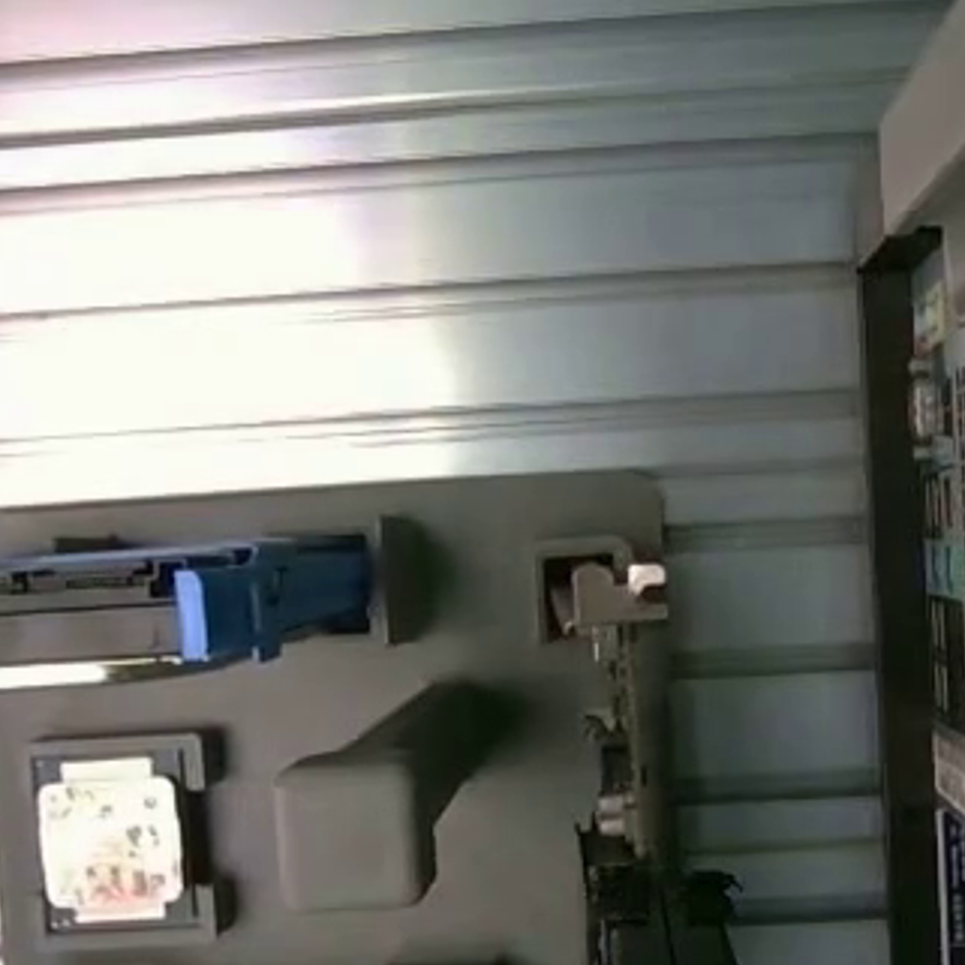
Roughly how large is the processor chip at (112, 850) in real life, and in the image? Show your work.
Actual size ≈ 4.9 cm
Edges: (107, 762), (116, 921)
Size in pixels = sqrt((116 - 107)^2 + (921 - 762)^2) = 159 px
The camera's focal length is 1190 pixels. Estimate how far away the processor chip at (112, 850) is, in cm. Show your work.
Distance from the camera = focal length * actual size / size in pixels = 1190 * 4.9 / 159 = 36.7 cm
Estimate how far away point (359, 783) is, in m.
0.230
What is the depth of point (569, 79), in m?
0.367
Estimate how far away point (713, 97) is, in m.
0.365
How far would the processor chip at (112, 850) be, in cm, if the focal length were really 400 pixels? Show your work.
Distance from the camera = focal length * actual size / size in pixels = 400 * 4.9 / 159 = 12.3 cm
